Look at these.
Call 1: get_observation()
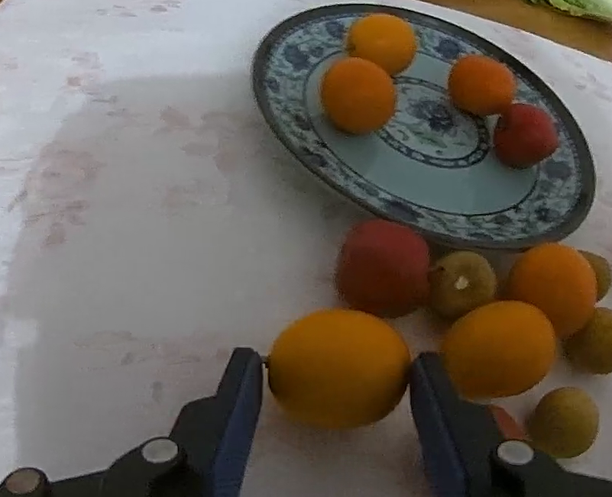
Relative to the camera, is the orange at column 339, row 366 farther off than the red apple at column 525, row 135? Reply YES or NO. NO
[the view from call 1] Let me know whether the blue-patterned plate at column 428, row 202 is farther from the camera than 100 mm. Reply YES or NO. YES
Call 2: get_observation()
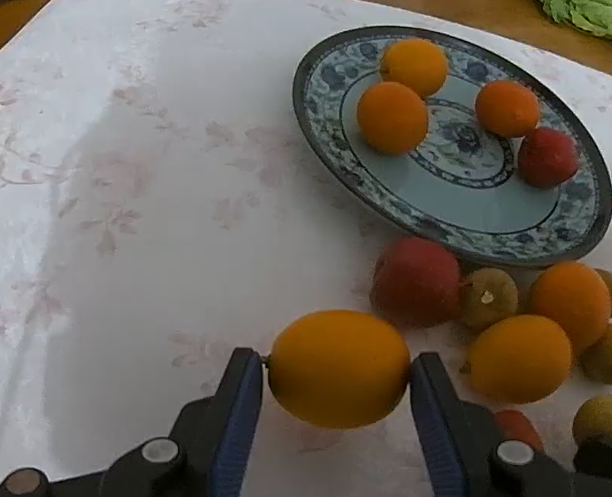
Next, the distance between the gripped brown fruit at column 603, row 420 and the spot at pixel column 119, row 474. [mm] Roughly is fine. 141 mm
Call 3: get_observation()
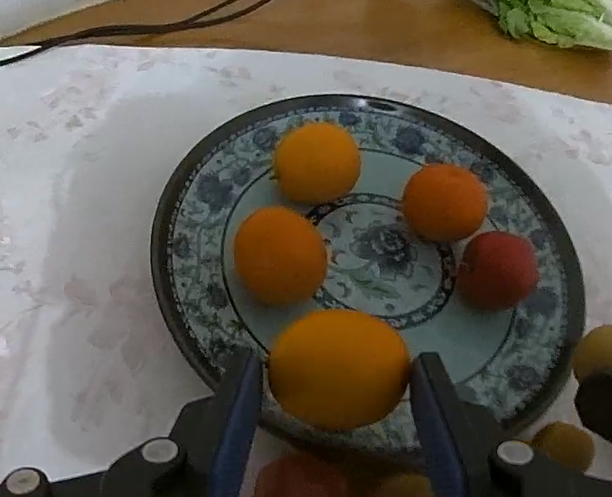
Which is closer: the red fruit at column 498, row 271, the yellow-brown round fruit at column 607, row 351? the yellow-brown round fruit
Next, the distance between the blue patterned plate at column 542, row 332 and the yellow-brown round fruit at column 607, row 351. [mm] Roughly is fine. 59 mm
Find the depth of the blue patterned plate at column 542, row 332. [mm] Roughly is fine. 167 mm
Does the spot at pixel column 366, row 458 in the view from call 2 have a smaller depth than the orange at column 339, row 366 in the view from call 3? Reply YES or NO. NO
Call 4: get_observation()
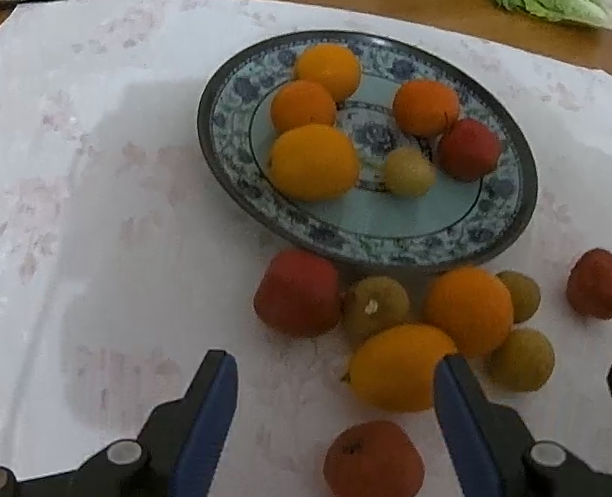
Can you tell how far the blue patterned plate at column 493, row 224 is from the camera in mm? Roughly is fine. 210 mm
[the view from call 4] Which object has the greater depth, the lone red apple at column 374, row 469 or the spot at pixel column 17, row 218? the spot at pixel column 17, row 218
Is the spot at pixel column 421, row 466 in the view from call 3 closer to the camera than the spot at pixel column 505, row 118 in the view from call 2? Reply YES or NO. YES
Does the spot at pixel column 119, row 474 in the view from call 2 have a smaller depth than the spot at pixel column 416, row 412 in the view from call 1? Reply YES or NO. YES
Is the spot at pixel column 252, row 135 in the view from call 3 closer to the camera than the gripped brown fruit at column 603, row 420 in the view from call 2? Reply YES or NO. NO
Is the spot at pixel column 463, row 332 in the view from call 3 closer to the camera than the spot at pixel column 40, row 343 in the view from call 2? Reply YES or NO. NO
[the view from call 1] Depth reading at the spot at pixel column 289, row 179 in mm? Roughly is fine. 185 mm
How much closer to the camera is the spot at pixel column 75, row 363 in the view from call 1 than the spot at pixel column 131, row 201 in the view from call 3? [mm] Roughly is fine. 67 mm
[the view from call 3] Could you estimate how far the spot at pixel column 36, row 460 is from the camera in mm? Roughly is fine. 126 mm
